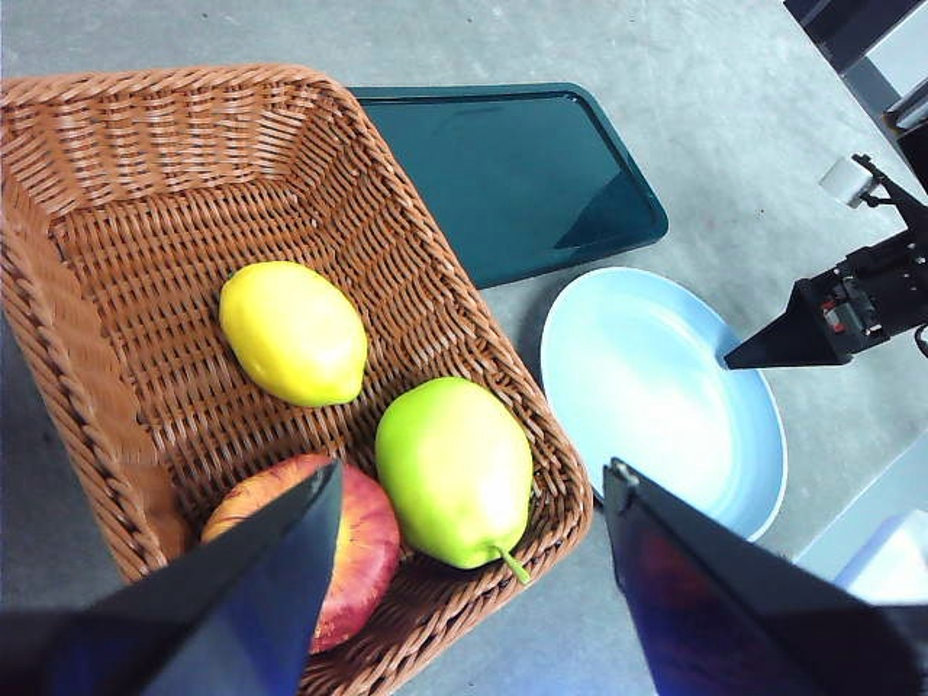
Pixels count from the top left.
Is the basket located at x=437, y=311 on the gripper's line, within 2.8 centimetres?
No
Along the gripper's pointing direction, would the basket lie beyond a 28 centimetres advance?
No
